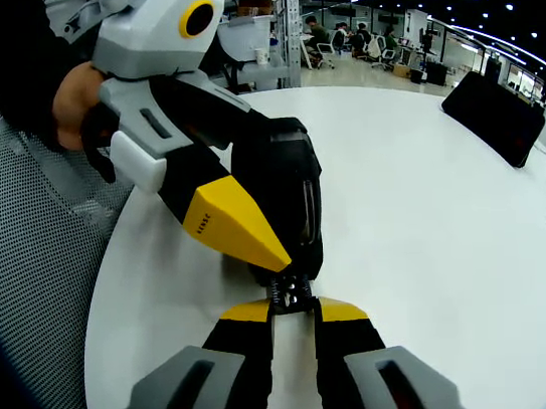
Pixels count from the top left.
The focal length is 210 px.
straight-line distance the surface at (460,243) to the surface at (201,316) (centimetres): 21.1
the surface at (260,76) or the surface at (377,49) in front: surface at (260,76)
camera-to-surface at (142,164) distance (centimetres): 7.7
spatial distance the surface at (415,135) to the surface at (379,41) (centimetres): 505.5
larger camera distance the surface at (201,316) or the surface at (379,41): surface at (379,41)
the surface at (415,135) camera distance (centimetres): 25.0
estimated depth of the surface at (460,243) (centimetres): 12.8
